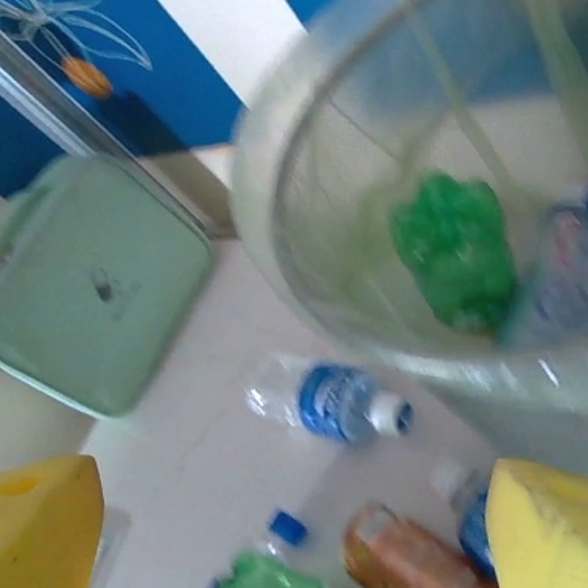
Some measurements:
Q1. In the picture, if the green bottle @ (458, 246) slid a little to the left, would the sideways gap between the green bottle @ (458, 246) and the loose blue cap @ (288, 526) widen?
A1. No.

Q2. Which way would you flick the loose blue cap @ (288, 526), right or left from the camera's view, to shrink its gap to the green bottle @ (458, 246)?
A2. Right.

